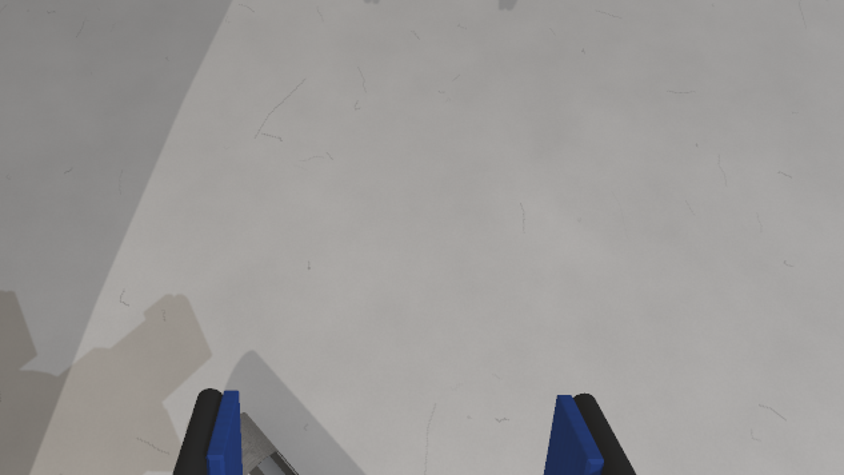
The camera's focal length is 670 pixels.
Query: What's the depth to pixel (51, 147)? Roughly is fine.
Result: 298 millimeters
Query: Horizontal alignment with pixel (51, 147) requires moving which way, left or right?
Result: left
